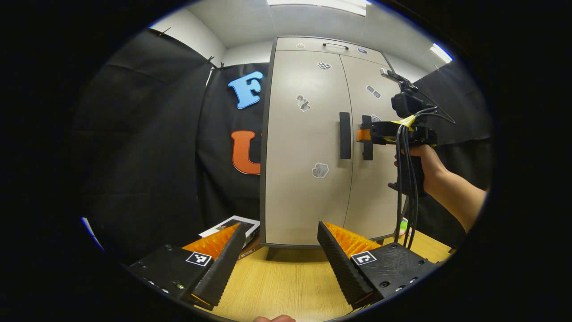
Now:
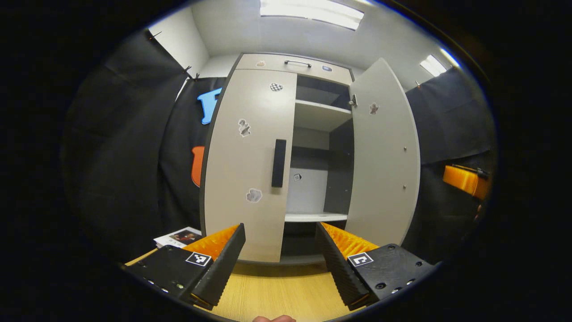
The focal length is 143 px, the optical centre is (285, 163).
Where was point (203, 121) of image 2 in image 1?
[239, 106]
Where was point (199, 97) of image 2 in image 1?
[230, 84]
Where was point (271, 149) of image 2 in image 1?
[335, 122]
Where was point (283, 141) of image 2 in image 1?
[346, 114]
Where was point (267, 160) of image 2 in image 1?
[331, 134]
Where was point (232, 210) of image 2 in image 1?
[297, 189]
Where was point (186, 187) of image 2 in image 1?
[228, 174]
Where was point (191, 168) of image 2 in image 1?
[232, 154]
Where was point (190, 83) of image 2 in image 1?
[216, 72]
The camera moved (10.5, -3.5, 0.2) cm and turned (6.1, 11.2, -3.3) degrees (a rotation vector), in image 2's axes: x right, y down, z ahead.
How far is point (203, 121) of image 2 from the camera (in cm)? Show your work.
Same point in image 1: (239, 106)
Lens distortion: too large to triangulate
Estimated depth ≈ 77.9 cm
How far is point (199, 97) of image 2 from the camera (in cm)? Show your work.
Same point in image 1: (230, 84)
Lens distortion: too large to triangulate
Estimated depth ≈ 77.7 cm
